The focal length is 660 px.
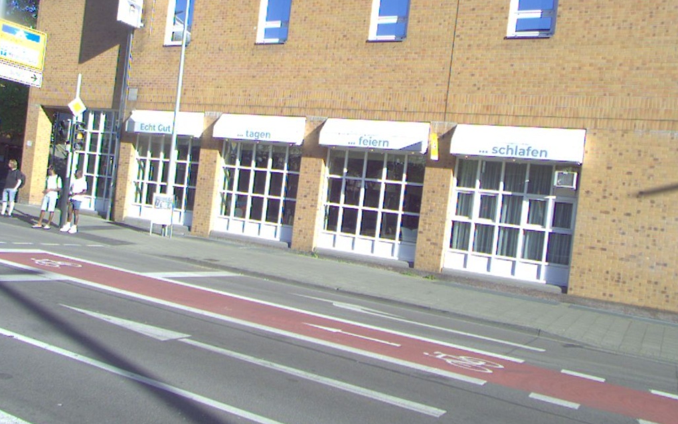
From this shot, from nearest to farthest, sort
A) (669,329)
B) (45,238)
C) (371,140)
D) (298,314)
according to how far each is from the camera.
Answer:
(298,314) < (669,329) < (45,238) < (371,140)

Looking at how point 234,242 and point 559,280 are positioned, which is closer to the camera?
point 559,280

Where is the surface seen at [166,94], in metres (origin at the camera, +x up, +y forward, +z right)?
(3.85, 22.02, -5.92)

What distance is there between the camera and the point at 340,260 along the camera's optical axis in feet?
61.5

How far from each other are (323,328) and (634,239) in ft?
31.1

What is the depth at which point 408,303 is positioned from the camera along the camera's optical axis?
1283cm

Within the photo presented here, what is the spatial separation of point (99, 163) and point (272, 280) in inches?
500

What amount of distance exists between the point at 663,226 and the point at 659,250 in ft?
1.70

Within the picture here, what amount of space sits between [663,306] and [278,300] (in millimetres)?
9134

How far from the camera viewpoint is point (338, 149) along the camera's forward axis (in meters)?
19.2

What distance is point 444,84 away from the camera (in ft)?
58.0

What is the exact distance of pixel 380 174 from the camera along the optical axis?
20.3m

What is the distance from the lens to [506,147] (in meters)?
16.5

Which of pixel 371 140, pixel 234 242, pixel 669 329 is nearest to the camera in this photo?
pixel 669 329

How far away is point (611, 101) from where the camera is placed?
15.8m

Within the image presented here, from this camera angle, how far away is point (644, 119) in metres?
15.5

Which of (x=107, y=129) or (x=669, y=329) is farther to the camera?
(x=107, y=129)

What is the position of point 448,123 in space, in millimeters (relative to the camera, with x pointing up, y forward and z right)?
(2251, 17566, 2855)

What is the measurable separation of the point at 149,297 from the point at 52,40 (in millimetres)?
19277

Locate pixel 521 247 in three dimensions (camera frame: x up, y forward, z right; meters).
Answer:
(-0.86, 16.81, 4.53)

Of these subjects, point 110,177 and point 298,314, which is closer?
point 298,314

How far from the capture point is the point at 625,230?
15.6 m

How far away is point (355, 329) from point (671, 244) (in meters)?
9.25
